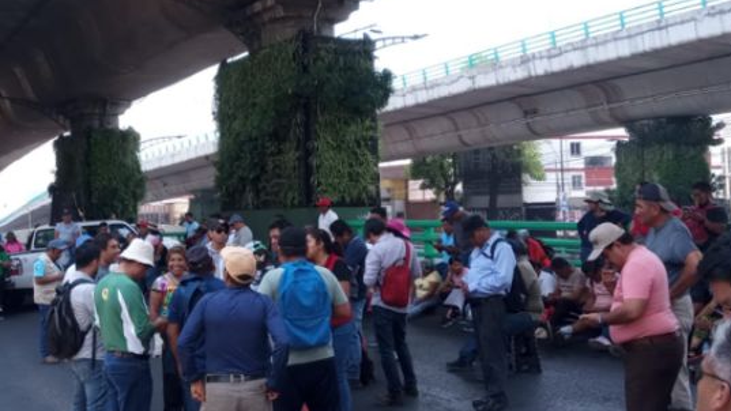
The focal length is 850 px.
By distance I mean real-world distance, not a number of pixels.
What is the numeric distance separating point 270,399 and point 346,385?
6.89 feet

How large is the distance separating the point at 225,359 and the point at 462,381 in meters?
5.08

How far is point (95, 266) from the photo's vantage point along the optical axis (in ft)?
22.8

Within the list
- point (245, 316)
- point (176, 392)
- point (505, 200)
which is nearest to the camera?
point (245, 316)

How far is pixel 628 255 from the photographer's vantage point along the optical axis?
569 centimetres

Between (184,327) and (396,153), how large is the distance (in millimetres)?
38816

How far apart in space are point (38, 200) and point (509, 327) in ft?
247

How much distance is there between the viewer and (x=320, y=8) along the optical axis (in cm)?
1570

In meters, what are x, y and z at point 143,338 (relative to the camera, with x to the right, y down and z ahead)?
(-1.62, 0.97, 6.17)

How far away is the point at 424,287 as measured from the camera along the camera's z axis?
45.1 ft

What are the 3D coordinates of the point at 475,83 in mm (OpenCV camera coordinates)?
(4364, -4864, 34340)

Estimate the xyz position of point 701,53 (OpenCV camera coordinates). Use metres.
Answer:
(10.49, -4.79, 27.68)

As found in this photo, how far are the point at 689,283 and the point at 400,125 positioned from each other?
35856 millimetres

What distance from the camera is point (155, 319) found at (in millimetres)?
6671

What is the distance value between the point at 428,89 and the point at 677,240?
3045cm

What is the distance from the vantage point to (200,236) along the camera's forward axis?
13.6 m

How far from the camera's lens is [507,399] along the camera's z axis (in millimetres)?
8734

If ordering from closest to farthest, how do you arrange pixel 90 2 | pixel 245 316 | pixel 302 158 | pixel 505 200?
pixel 245 316 < pixel 302 158 < pixel 90 2 < pixel 505 200

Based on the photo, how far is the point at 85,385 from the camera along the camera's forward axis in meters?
6.60

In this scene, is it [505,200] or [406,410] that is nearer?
[406,410]

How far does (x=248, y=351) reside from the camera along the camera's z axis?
17.7 ft

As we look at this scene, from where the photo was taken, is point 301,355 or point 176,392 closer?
point 301,355

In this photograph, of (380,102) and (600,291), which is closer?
(600,291)
